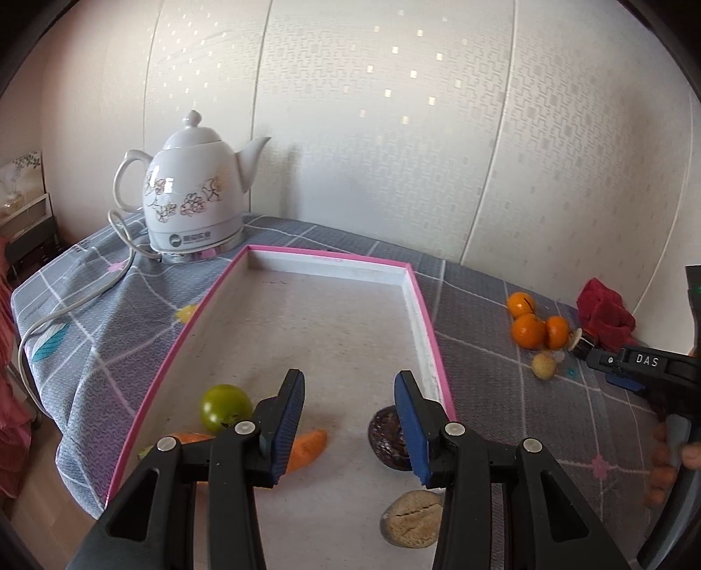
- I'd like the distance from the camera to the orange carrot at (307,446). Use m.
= 0.137
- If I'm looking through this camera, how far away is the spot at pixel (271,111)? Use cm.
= 35.6
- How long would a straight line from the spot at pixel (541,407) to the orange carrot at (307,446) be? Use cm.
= 21.1
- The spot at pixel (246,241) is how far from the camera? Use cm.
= 36.8
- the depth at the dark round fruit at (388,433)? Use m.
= 0.144
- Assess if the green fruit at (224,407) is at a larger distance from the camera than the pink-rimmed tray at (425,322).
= no
